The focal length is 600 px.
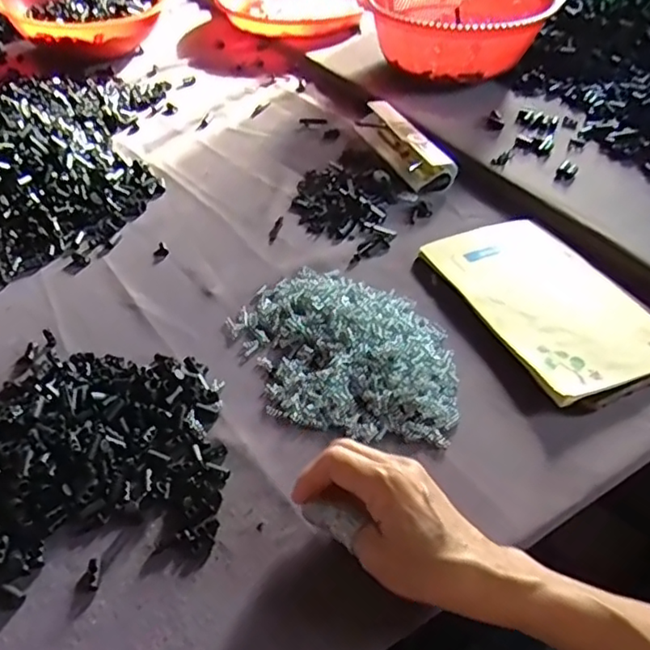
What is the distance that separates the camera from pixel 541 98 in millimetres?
819

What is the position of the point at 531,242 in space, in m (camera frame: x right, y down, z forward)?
(0.200, -0.078, 0.616)

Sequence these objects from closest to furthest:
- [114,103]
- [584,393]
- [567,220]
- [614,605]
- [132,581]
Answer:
[614,605] → [132,581] → [584,393] → [567,220] → [114,103]

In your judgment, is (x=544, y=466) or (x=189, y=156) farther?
(x=189, y=156)

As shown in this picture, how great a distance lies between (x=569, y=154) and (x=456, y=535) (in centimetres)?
53.4

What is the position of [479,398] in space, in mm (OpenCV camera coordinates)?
(118, 58, 474)

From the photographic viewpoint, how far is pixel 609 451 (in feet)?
1.464

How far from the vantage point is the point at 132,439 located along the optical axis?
0.419 m

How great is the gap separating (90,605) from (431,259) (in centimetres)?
40.9

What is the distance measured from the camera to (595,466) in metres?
0.436

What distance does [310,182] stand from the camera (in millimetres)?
690

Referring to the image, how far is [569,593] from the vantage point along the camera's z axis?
0.314 meters

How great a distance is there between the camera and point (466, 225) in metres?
0.660

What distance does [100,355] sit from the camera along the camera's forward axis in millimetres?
492

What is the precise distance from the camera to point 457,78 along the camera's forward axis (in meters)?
0.811

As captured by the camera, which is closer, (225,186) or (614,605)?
(614,605)

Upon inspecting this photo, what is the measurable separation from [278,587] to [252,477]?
0.082 meters

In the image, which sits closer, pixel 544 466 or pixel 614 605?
pixel 614 605

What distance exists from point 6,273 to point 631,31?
2.814 ft

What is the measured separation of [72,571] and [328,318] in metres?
0.273

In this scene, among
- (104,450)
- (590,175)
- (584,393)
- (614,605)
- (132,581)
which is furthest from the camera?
(590,175)

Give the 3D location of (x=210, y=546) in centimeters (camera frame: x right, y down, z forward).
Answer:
(-7.3, 14.1, 36.8)

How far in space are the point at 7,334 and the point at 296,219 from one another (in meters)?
0.306
